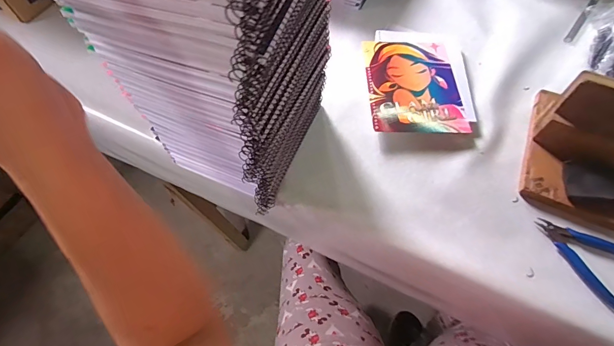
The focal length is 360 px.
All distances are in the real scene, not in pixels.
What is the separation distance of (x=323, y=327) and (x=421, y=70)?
439 millimetres

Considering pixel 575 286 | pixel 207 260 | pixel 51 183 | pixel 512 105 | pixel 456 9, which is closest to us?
pixel 51 183

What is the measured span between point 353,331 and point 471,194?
27.3 cm

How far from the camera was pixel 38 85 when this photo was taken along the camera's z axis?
14.9 centimetres

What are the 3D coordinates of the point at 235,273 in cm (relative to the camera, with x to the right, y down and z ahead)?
(-25.6, 35.2, 127.8)

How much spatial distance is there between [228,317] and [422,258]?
2.932 feet

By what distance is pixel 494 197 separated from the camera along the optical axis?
0.515 m

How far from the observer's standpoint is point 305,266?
26.12 inches

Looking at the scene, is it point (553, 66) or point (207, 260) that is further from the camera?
point (207, 260)

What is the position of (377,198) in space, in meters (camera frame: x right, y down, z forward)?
(0.098, 0.035, 0.507)

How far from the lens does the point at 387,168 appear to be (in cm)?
53.4

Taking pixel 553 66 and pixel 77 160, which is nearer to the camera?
pixel 77 160

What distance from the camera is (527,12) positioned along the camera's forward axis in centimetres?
70.6

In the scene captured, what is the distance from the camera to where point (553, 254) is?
18.58 inches

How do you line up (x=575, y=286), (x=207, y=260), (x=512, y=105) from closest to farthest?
(x=575, y=286), (x=512, y=105), (x=207, y=260)

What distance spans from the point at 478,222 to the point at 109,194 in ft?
1.478

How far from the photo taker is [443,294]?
1.664 feet

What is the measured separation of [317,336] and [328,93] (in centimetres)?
38.2

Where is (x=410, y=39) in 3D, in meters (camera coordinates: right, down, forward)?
(0.186, -0.240, 0.640)

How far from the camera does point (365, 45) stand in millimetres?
613

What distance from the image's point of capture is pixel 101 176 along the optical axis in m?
0.203

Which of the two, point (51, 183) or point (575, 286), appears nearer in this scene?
point (51, 183)

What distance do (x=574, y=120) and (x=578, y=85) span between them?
51mm
